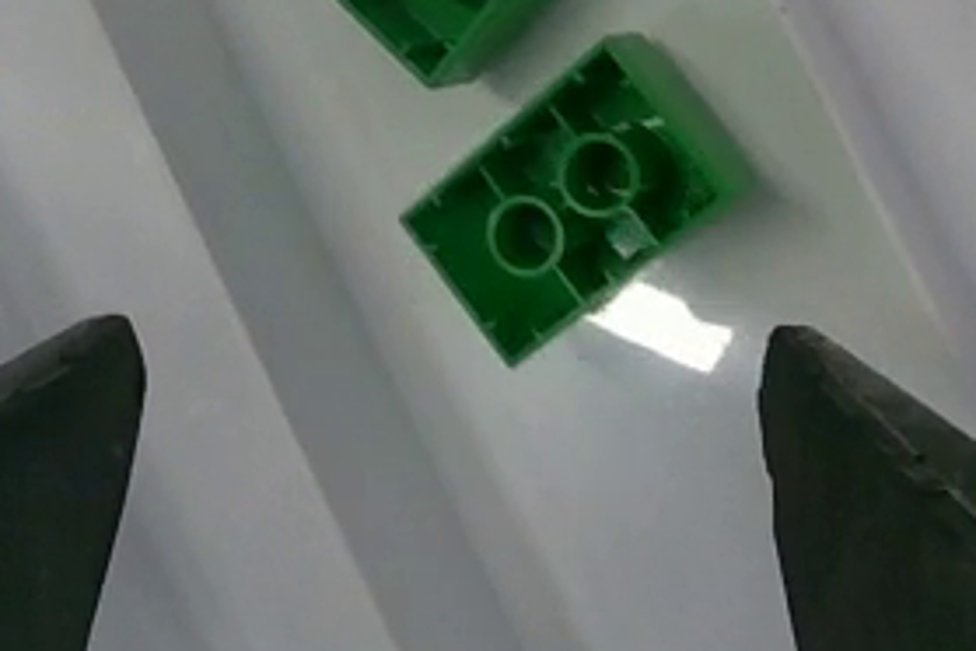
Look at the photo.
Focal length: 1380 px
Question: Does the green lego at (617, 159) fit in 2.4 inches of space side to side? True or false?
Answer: true

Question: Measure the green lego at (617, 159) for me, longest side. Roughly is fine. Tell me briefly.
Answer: It's 2 inches long.

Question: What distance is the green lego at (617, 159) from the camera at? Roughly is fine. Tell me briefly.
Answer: Its depth is about 9 inches.

